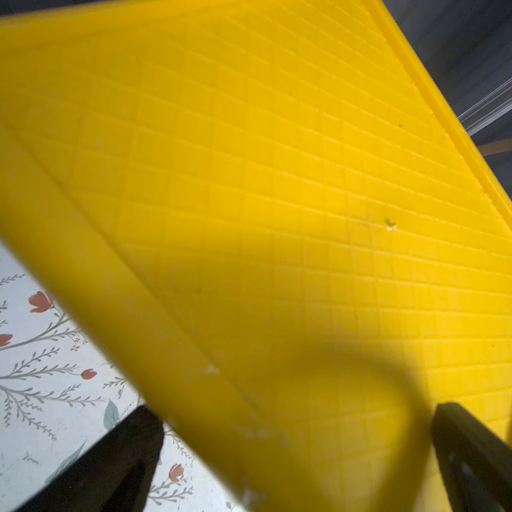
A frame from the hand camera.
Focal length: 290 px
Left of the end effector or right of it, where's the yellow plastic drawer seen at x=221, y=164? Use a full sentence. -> In this image, the yellow plastic drawer seen at x=221, y=164 sits on the gripper's left.
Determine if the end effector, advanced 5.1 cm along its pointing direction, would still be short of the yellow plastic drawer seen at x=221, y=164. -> Nope
